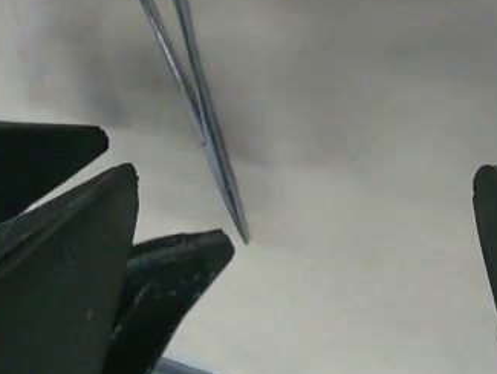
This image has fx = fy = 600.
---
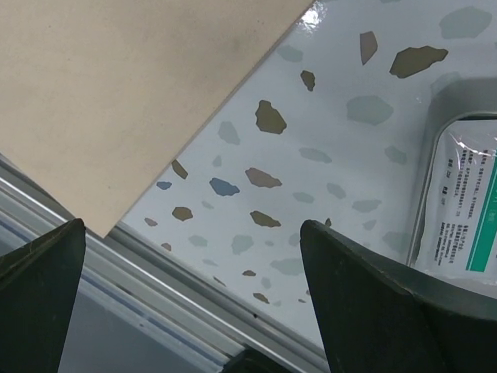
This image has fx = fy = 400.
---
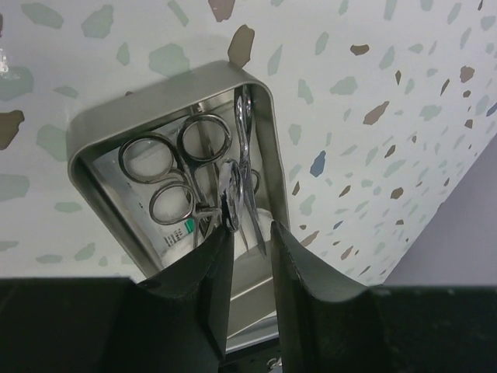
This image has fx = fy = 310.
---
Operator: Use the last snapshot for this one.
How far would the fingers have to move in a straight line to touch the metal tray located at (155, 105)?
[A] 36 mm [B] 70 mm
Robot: B
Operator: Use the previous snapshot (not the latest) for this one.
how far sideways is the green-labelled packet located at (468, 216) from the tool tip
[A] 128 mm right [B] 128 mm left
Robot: A
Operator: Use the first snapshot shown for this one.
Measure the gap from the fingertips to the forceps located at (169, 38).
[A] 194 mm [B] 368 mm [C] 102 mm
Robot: C
